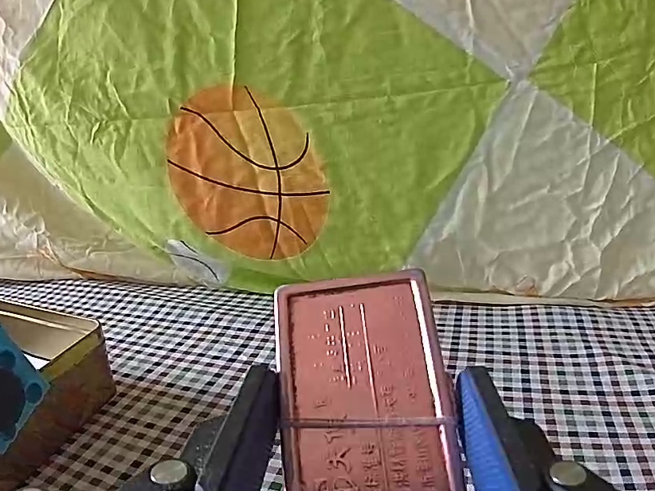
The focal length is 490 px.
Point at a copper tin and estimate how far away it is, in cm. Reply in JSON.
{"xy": [374, 474], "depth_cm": 10.3}
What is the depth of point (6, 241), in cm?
48.4
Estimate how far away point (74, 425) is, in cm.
25.4
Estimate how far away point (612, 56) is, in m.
0.365
